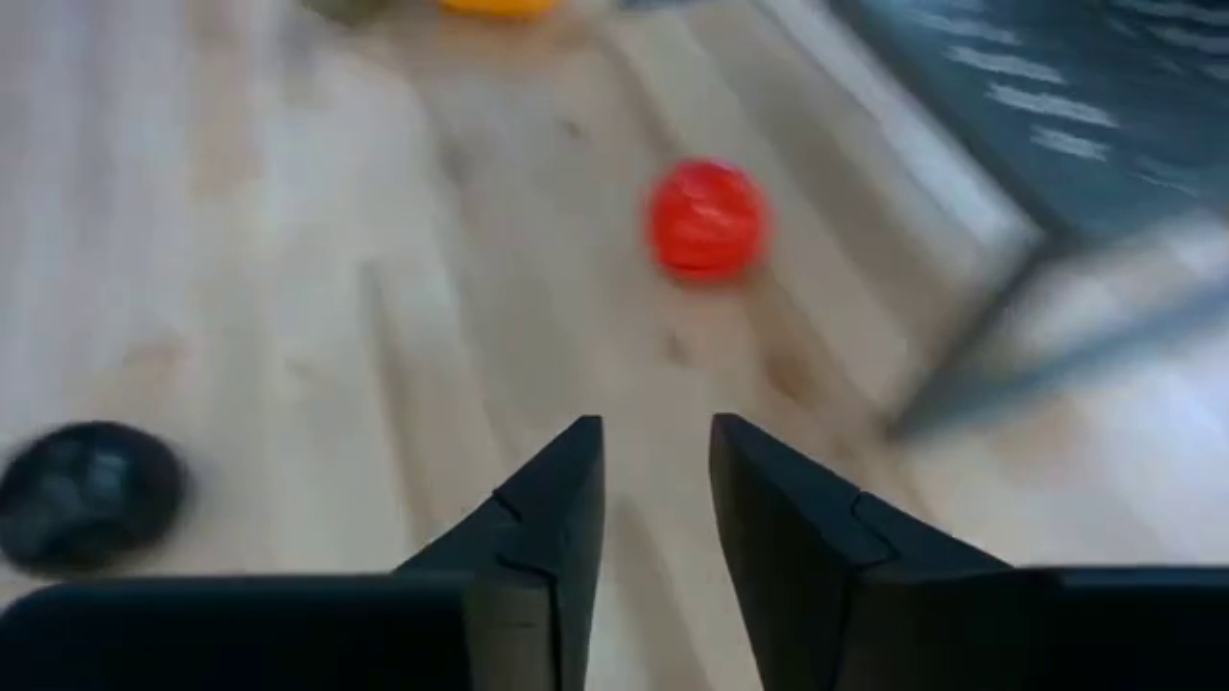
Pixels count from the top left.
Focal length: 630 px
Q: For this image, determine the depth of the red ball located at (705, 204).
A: The camera is 10.3 in from the red ball located at (705, 204).
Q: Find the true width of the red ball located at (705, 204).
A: 2.0 in
